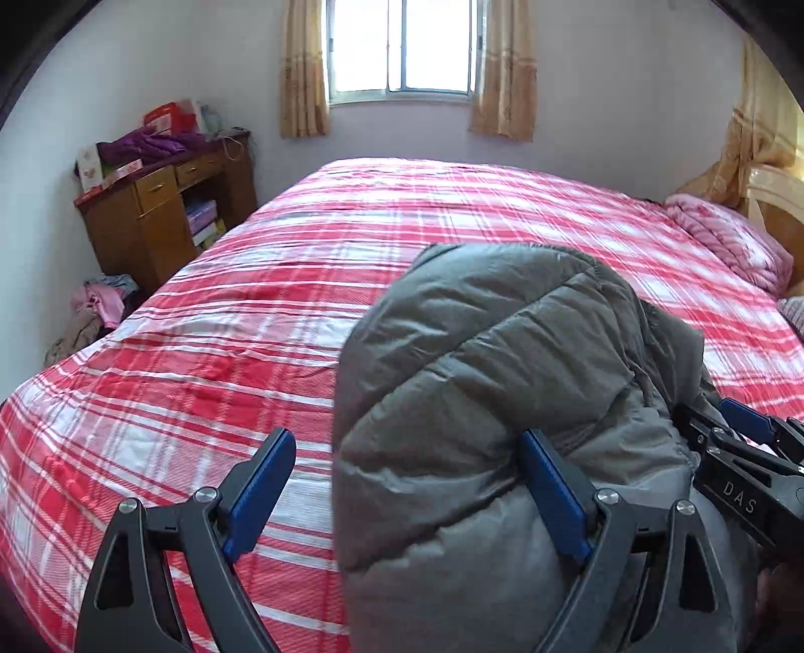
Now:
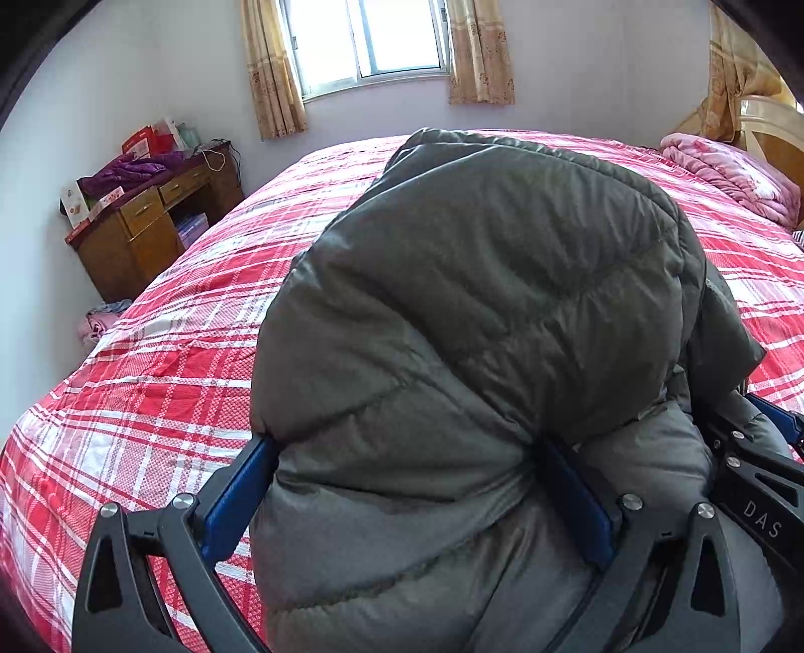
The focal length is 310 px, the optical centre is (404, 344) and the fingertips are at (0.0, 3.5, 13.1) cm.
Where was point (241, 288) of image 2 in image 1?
[291, 304]
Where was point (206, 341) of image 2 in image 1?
[261, 353]
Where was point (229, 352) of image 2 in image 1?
[288, 368]
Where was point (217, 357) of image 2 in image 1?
[277, 371]
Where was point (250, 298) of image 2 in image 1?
[303, 318]
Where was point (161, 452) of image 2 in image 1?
[224, 455]
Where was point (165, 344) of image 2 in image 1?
[212, 347]
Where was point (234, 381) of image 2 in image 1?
[298, 397]
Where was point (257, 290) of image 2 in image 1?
[308, 310]
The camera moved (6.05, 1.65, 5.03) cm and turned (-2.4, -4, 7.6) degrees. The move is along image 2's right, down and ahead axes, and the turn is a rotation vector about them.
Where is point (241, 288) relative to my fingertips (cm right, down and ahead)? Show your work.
Same point in image 1: (291, 304)
Lens distortion: too large to triangulate
Depth ~ 29.1 cm
Right of the camera ~ -17.2 cm
Down from the camera ~ -6.0 cm
Offset = (right, down, depth) - fingertips = (-17.2, -6.0, 29.1) - (0.0, 3.5, 13.1) = (-17.2, -9.5, 16.0) cm
Is that point where the fingertips would close? no
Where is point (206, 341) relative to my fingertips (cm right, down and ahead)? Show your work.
Same point in image 1: (261, 353)
Lens distortion: too large to triangulate
Depth ~ 23.8 cm
Right of the camera ~ -17.9 cm
Down from the camera ~ -0.3 cm
Offset = (right, down, depth) - fingertips = (-17.9, -0.3, 23.8) - (0.0, 3.5, 13.1) = (-17.9, -3.8, 10.7) cm
Is that point where the fingertips would close? no
